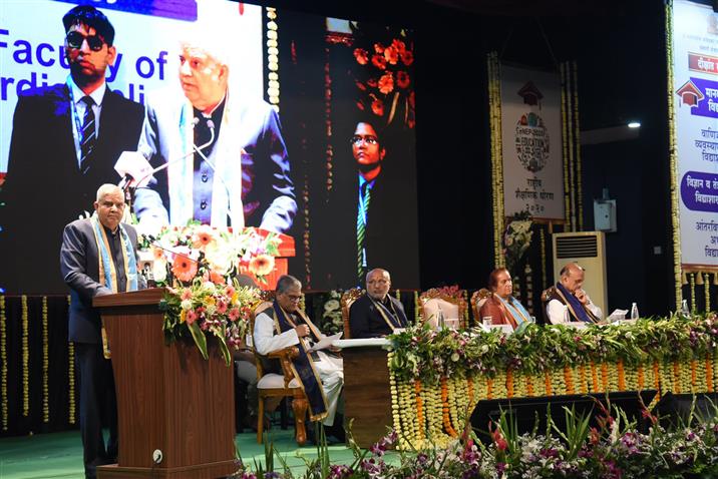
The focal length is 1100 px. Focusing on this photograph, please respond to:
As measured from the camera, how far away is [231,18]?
8664 mm

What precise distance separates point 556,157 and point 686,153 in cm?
126

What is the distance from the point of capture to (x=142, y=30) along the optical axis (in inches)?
321

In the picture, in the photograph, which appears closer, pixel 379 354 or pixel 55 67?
pixel 379 354

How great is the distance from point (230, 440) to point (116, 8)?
4.35m

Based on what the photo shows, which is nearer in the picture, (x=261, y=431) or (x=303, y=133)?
(x=261, y=431)

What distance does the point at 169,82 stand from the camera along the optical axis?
8.34 m

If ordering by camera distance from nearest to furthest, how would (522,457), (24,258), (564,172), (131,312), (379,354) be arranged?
(522,457)
(131,312)
(379,354)
(24,258)
(564,172)

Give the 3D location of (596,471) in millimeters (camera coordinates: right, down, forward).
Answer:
(670, 656, 3109)

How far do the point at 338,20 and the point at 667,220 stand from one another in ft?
12.5

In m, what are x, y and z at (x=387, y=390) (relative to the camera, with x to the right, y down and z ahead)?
(0.16, 0.84, 6.16)

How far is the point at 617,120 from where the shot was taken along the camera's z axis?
39.7ft

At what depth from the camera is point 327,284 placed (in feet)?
29.9

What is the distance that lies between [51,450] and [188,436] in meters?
2.79

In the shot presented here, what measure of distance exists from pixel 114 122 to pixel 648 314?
231 inches

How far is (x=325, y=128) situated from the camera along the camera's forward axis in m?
9.27

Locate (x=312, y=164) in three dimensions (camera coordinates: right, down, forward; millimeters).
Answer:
(-388, -622, 9156)

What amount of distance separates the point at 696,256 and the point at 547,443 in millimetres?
8145

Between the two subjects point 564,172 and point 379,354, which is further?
point 564,172

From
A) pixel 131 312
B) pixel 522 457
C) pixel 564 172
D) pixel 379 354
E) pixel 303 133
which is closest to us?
pixel 522 457

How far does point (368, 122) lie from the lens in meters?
9.56

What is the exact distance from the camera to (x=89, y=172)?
7.86m

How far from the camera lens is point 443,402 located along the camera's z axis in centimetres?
608
